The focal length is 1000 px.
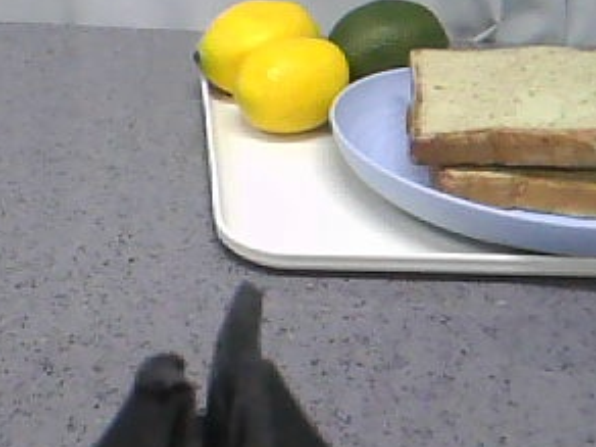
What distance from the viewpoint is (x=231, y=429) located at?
10.4 centimetres

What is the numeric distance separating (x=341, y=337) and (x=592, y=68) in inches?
9.82

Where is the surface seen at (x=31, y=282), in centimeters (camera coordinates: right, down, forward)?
(-12.3, 2.8, 45.7)

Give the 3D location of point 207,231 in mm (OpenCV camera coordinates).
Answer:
(-47, 4, 515)

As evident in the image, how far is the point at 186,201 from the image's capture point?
1.778 feet

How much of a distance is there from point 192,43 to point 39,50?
11.9 centimetres

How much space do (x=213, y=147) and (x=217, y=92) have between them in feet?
0.37

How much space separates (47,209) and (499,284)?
23.3 centimetres

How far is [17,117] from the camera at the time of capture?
2.018 feet

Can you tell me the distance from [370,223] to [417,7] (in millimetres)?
202

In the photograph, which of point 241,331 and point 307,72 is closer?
point 241,331

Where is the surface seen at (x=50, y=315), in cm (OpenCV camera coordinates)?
(-10.9, 4.1, 43.5)

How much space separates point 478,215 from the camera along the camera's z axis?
49.1 cm

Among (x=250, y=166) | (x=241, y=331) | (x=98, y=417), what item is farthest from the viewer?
(x=250, y=166)

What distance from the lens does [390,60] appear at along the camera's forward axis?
65.7 centimetres

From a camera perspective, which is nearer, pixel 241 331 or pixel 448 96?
pixel 241 331

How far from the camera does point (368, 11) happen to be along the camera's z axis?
668 millimetres

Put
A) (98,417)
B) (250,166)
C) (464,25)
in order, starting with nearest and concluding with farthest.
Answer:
(98,417)
(250,166)
(464,25)

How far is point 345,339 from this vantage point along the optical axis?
44.3 centimetres

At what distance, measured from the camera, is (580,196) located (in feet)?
1.76

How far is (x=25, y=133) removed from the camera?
1.955 ft

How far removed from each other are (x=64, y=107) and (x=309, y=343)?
28.2cm

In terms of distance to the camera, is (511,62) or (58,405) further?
(511,62)
